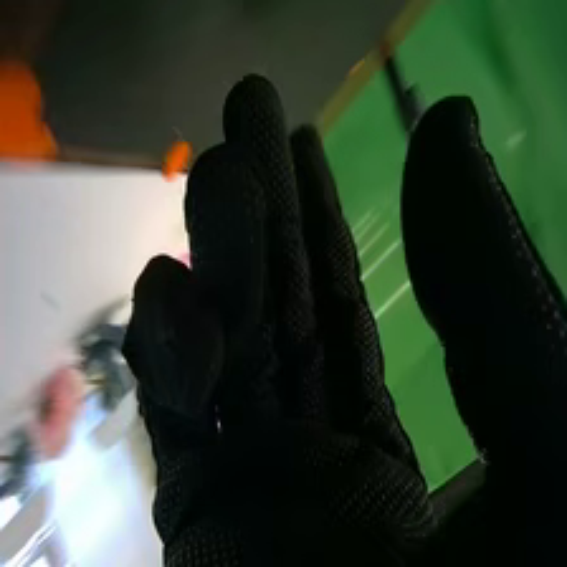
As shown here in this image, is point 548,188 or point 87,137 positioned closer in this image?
point 87,137

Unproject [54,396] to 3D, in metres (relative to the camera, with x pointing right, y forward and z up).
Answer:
(-0.196, 0.240, -0.055)

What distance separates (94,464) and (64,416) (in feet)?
10.01

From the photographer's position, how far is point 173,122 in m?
0.14

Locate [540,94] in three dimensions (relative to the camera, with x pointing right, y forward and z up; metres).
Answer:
(0.945, 1.055, 0.390)

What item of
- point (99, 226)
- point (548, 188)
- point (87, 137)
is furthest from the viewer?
point (548, 188)

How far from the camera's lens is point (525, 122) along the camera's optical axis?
109.3cm

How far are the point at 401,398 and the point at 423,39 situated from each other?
87.4cm

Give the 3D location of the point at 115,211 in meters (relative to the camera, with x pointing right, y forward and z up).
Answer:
(-0.088, 0.146, 0.020)

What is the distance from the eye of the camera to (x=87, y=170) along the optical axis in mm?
113

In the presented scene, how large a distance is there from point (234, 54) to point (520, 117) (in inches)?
54.05

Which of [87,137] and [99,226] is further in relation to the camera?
[99,226]

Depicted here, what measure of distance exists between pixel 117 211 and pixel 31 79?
0.249 feet

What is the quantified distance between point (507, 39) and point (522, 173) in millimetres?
298

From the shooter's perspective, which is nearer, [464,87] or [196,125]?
[196,125]

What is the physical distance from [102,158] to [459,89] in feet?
4.46

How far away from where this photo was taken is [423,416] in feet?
4.32

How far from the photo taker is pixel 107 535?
2694mm

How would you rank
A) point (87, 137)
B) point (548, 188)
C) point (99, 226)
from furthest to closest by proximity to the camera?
point (548, 188)
point (99, 226)
point (87, 137)

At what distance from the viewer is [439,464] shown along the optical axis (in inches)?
52.14

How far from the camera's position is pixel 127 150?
123 millimetres

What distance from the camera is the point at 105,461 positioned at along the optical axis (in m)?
2.66

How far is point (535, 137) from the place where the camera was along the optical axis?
1081 mm
